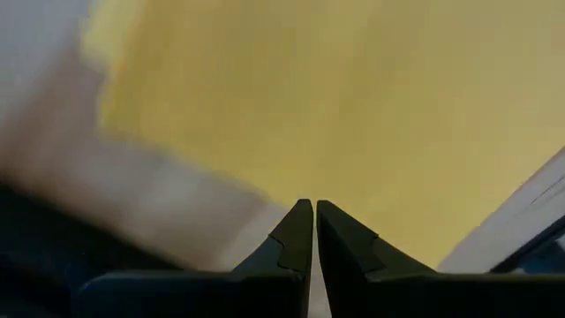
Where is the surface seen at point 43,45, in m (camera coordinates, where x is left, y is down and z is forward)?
(0.112, -0.054, 0.131)

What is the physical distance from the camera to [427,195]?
0.20 m

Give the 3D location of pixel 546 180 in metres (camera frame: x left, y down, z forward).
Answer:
(-0.187, 0.013, 0.202)

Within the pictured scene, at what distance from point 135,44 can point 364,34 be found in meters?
0.11

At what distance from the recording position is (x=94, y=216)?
178mm

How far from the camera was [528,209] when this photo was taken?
0.21m

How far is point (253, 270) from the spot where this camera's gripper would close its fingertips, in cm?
5.8

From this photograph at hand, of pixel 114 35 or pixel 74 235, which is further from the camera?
pixel 74 235

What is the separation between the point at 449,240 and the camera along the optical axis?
22.1 cm

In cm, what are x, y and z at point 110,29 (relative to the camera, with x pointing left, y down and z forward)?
(8.0, -6.1, 13.0)

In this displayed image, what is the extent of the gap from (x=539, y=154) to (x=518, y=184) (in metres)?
0.02

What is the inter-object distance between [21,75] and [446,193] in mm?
254

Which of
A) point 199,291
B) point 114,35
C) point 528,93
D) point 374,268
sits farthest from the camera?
point 528,93

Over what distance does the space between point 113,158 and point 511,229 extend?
0.29 meters

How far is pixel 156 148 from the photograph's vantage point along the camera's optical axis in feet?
0.53

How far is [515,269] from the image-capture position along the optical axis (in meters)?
0.25

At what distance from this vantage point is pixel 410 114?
0.17m

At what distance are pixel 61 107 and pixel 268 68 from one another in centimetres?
10.8

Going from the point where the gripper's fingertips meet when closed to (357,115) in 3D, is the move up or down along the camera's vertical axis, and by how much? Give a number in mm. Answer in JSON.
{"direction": "up", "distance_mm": 46}

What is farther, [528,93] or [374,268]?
[528,93]

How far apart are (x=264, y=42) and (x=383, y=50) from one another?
0.203ft

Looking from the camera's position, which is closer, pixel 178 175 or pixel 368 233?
pixel 368 233

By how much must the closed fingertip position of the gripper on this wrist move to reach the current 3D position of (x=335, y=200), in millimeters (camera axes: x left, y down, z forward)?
(-24, 6, 81)

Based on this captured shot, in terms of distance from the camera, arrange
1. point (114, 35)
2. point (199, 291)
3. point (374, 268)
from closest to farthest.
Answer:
point (199, 291)
point (374, 268)
point (114, 35)

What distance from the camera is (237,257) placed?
206 millimetres

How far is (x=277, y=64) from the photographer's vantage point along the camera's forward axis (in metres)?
0.15

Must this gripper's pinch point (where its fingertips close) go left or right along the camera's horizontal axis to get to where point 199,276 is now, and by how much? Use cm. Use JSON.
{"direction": "left", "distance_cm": 2.0}
